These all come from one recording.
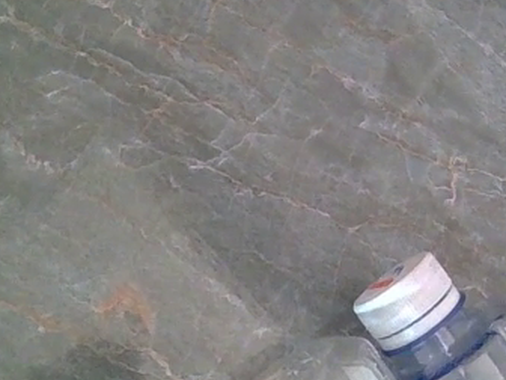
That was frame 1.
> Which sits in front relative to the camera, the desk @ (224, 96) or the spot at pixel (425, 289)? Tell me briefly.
Pretty sure it's the spot at pixel (425, 289).
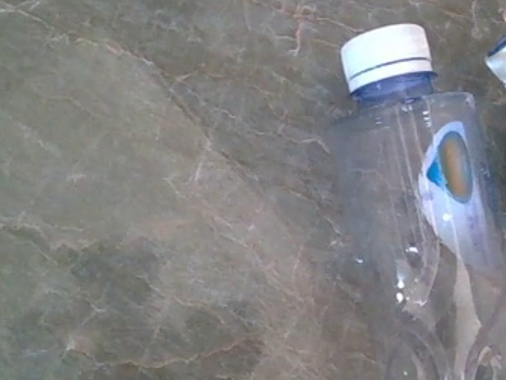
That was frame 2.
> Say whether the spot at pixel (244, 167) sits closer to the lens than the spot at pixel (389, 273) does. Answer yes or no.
No
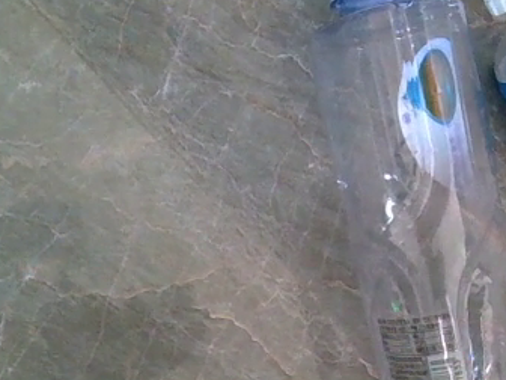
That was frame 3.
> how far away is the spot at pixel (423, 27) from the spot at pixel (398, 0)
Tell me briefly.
About 1.5 centimeters apart.
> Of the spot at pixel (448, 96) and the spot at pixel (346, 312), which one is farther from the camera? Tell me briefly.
The spot at pixel (346, 312) is more distant.
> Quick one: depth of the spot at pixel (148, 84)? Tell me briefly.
The depth is 20.9 centimeters.
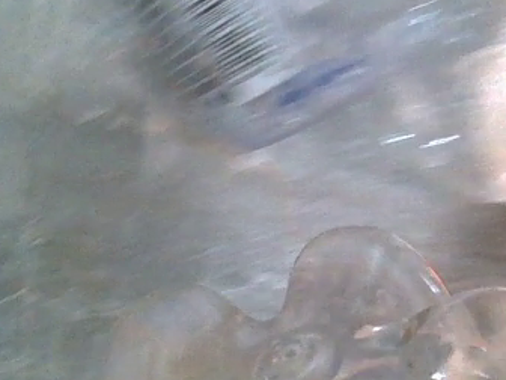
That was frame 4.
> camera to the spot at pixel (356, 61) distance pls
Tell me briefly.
Maybe 12.2 centimeters.
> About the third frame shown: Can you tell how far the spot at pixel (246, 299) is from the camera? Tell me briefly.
It's roughly 21.5 centimeters from the lens.
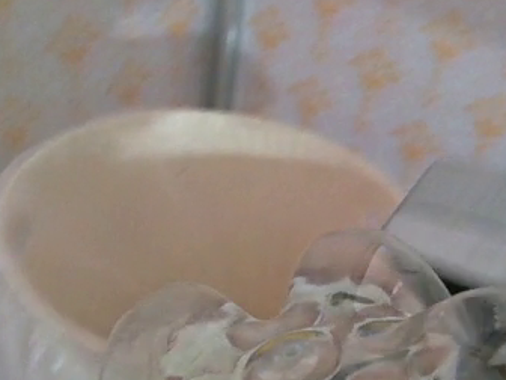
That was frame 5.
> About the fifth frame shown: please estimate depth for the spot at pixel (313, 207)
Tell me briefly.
Around 49.4 centimeters.
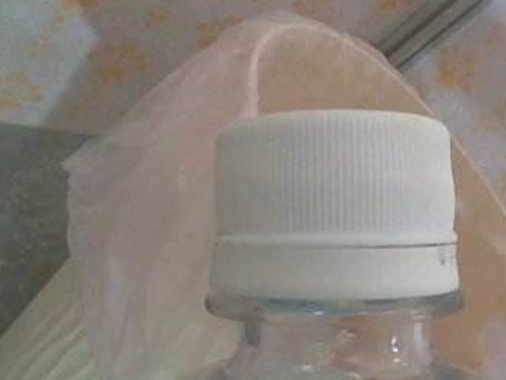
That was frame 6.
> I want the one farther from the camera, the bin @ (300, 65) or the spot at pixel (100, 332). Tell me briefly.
The bin @ (300, 65), I'd say.
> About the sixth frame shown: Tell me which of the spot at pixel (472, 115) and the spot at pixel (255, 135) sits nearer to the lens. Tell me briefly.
Going with the spot at pixel (255, 135).
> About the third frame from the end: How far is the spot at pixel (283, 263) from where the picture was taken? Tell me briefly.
It's 17.1 centimeters away.
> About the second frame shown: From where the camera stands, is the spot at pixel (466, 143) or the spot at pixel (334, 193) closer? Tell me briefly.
Closer: the spot at pixel (466, 143)
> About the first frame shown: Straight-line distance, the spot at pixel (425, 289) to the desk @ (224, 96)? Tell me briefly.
I get 10.3 centimeters.
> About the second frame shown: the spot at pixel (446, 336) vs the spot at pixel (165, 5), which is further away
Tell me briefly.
The spot at pixel (165, 5) is farther.
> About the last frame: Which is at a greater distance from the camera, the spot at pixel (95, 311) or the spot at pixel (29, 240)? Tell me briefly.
The spot at pixel (29, 240) lies farther out.
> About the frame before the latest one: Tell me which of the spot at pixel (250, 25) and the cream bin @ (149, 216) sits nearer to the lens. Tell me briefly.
The cream bin @ (149, 216) is closer.
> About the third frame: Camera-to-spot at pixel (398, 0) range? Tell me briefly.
Maybe 19.4 centimeters.
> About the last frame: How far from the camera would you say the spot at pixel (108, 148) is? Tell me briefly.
The camera is 27.7 centimeters from the spot at pixel (108, 148).
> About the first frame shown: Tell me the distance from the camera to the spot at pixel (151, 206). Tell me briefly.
Roughly 20.7 centimeters from the viewpoint.
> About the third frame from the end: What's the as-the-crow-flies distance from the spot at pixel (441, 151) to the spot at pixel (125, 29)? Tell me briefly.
About 9.8 centimeters, straight-line.
